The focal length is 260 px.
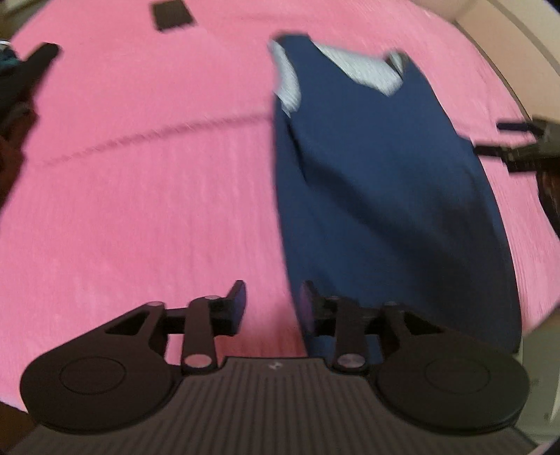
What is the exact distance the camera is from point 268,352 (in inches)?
8.79

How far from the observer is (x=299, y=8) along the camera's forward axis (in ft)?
1.446

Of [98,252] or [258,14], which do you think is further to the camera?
[258,14]

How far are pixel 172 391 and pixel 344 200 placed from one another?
0.268m

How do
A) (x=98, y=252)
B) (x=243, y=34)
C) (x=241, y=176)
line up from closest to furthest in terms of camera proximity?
(x=98, y=252) → (x=241, y=176) → (x=243, y=34)

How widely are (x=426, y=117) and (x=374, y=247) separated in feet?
0.931

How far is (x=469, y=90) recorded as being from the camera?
1.653 ft

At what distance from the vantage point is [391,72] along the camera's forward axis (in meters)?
0.399

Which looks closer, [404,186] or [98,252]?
[98,252]

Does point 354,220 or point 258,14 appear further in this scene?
point 258,14

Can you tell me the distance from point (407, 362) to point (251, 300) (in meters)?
0.193

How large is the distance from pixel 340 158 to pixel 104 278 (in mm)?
283

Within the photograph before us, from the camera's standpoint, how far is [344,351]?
0.214 ft

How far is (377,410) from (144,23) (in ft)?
1.750

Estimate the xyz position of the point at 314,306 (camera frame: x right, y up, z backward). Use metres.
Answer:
(0.017, -0.034, -0.105)

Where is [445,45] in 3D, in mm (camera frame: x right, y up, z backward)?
(600, 627, -599)

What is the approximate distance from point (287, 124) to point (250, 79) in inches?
3.82

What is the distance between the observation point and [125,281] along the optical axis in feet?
0.680

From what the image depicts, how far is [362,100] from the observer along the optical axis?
1.145ft

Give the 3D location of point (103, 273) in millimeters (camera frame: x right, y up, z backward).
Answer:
(-153, -44, -197)

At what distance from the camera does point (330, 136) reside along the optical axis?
1.018 ft

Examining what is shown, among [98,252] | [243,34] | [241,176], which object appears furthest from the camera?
[243,34]

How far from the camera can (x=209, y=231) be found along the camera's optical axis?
251 mm
